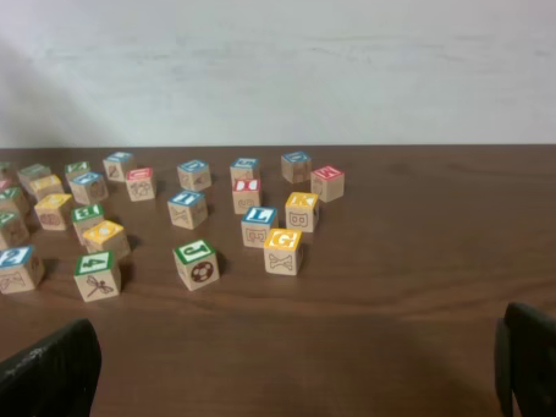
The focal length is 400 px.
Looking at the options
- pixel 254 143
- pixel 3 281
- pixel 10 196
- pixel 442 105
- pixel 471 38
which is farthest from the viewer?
pixel 254 143

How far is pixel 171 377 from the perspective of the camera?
281mm

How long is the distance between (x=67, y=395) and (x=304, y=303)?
260 mm

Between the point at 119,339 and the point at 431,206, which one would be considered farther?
the point at 431,206

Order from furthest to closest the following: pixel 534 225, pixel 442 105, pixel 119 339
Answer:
pixel 442 105
pixel 534 225
pixel 119 339

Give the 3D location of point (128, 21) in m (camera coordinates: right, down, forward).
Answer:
(-0.207, -0.260, 0.552)

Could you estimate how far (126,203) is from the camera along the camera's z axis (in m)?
0.49

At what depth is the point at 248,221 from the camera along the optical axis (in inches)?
15.33

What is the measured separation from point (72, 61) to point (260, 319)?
1.651 feet

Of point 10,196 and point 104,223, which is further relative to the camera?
point 10,196

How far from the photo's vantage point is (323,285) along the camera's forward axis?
13.76 inches

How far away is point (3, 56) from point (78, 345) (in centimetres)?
68.3

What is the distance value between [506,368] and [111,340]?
0.962ft

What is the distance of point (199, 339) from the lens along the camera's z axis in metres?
0.31

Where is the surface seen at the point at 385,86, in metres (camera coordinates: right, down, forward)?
(0.154, -0.174, 0.559)

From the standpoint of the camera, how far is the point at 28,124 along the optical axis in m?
0.66

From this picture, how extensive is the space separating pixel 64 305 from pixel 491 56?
0.58 metres

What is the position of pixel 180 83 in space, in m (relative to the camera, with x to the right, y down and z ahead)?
(-0.145, -0.185, 0.591)

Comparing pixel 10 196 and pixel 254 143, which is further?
pixel 254 143

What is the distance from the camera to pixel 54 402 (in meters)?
0.08

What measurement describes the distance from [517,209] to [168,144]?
505 millimetres

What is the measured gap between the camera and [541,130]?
0.56 m

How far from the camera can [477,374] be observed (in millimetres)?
265
